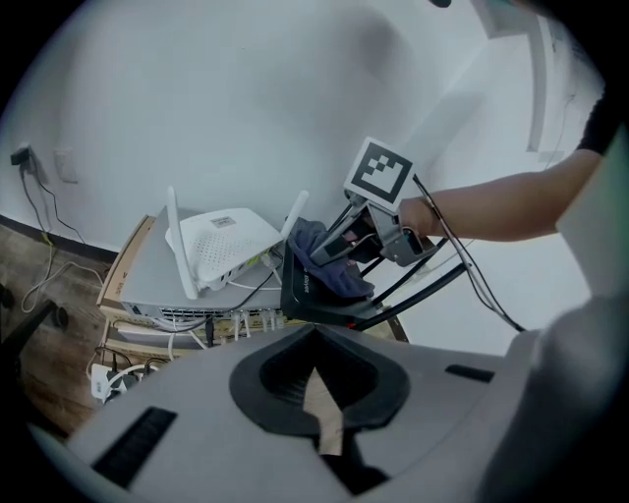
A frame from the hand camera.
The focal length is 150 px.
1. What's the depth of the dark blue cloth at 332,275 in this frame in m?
0.226
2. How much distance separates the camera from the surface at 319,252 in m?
0.215
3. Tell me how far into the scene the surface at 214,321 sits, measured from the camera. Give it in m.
0.185
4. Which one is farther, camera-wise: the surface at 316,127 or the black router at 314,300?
surface at 316,127
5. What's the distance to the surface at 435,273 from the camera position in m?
0.601
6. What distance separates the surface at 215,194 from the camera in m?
0.301
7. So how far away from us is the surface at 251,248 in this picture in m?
0.224
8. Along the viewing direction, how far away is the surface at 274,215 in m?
0.389
